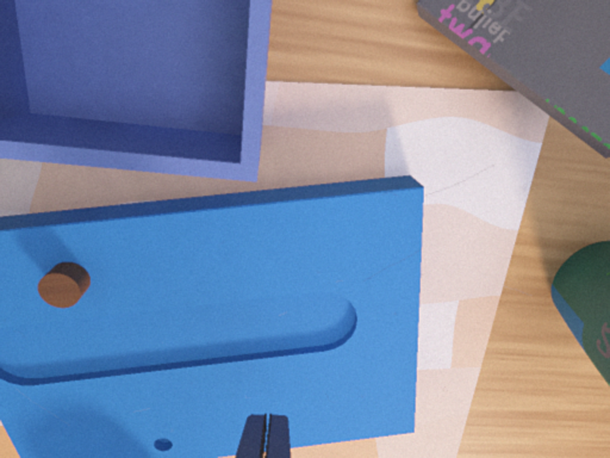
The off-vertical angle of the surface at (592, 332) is 11 degrees.
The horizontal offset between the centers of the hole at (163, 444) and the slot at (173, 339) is 0.06 meters.
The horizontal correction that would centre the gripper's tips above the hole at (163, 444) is 0.08 meters.
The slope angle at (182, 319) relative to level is 0 degrees.
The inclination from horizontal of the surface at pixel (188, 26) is 0 degrees.
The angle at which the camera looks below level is 66 degrees.
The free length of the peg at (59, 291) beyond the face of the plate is 0.01 meters.
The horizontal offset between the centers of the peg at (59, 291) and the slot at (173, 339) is 0.05 meters.
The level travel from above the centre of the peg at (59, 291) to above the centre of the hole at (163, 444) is 0.09 meters.
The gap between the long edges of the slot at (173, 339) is 0.03 meters.
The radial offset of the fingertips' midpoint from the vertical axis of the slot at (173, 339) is 0.04 meters.
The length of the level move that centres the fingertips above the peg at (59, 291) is 0.08 meters.
